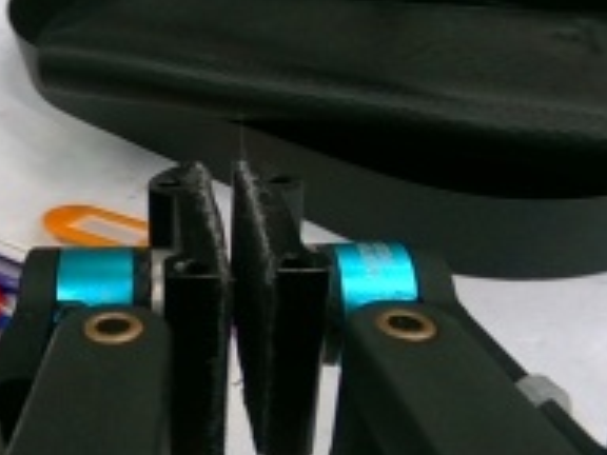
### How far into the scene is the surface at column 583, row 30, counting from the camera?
25.9 cm

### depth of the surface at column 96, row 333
7.1 cm

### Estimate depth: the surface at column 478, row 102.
20.8 cm

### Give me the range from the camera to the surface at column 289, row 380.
8.8 cm

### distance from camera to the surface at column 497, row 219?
19.1 cm

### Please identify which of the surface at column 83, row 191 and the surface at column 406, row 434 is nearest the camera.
the surface at column 406, row 434

